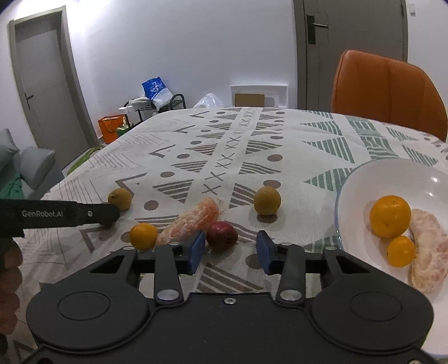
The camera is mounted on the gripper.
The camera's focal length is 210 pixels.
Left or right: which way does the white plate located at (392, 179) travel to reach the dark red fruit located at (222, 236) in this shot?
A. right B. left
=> B. left
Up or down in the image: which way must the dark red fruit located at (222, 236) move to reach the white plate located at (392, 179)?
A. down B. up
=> B. up
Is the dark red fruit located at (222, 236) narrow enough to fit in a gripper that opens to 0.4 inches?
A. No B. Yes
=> A. No
